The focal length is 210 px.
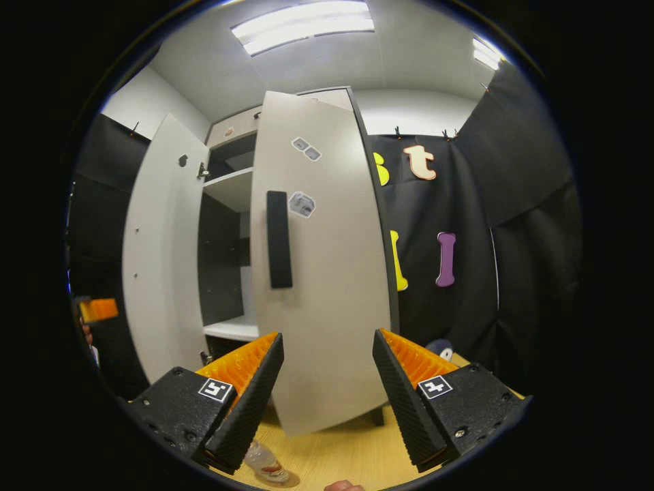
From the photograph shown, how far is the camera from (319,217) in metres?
0.36

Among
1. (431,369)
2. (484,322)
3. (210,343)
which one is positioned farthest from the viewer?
(484,322)

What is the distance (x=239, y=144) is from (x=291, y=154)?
0.36 metres

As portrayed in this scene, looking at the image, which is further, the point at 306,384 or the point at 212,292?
the point at 212,292

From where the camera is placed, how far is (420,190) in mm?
964

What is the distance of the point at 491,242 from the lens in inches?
33.76

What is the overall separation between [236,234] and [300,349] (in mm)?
593

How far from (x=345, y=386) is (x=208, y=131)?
999 mm

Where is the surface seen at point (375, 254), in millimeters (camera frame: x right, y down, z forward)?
(85, 18, 360)

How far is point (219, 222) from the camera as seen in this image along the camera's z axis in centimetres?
64.1

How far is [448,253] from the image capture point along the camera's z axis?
89.7 cm

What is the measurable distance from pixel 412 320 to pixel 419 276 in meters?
0.24

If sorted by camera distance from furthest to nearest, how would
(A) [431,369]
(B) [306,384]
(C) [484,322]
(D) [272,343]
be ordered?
(C) [484,322] → (B) [306,384] → (D) [272,343] → (A) [431,369]

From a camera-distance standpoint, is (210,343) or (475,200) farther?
(475,200)

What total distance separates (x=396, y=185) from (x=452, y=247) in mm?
462

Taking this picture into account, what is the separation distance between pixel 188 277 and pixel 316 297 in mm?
378

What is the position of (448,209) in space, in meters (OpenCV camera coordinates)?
(0.644, -0.234, 0.932)

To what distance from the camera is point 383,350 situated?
11.2 cm

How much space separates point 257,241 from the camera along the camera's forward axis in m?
0.34

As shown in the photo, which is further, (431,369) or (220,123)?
(220,123)

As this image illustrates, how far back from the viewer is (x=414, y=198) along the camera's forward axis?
37.84 inches

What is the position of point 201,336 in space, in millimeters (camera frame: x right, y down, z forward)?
(-358, 285, 446)

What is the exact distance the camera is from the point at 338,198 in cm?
37.1
